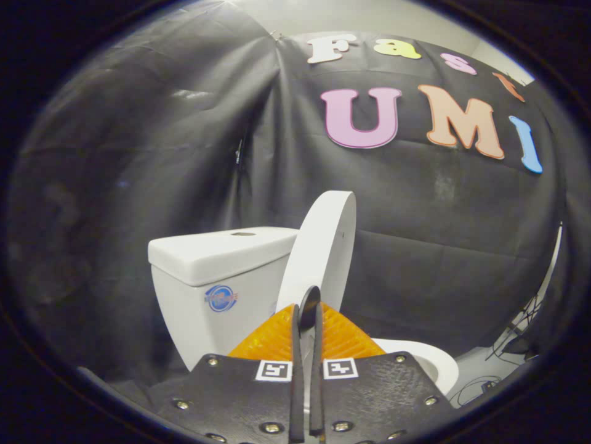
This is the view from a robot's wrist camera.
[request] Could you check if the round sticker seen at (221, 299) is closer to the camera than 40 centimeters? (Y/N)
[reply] Y
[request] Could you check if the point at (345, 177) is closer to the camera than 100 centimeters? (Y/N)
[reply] Y
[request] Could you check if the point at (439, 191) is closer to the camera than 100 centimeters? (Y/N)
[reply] Y
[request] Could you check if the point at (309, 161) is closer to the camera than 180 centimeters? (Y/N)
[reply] Y
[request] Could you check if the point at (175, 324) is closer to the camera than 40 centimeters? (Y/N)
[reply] Y
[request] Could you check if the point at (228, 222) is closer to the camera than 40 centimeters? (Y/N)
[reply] N
